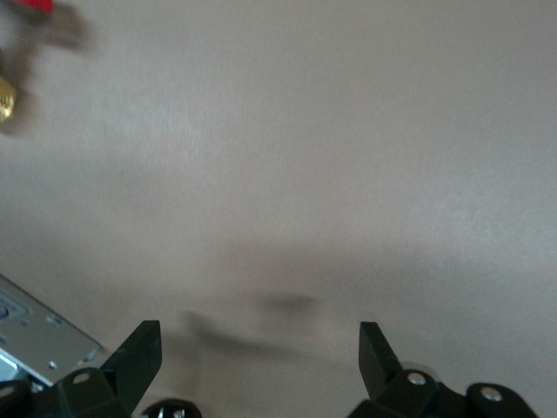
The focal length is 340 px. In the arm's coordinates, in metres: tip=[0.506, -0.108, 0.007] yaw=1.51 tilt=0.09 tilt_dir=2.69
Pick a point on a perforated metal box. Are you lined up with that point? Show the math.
Perforated metal box: at (38, 335)
Going straight down, the gripper lands at: (260, 330)
Offset right in the picture ≈ -0.104 m
Offset up in the picture ≈ 0.007 m
Picture right, in the arm's axes = (cos(yaw), sin(yaw)) = (cos(1.51), sin(1.51)) = (0.061, 0.998)
Picture up, in the arm's axes = (-sin(yaw), cos(yaw)) = (-0.998, 0.061)
Move = offset right × picture right + offset up × picture up = -0.104 × (0.061, 0.998) + 0.007 × (-0.998, 0.061) = (-0.013, -0.103) m
Target = tip + move = (0.506, -0.108) + (-0.013, -0.103) = (0.493, -0.211) m
Distance to move = √((-0.013)² + (-0.103)²) = 0.104 m
Lined up (within 0.02 m)? 0.104 ≥ 0.02, so no
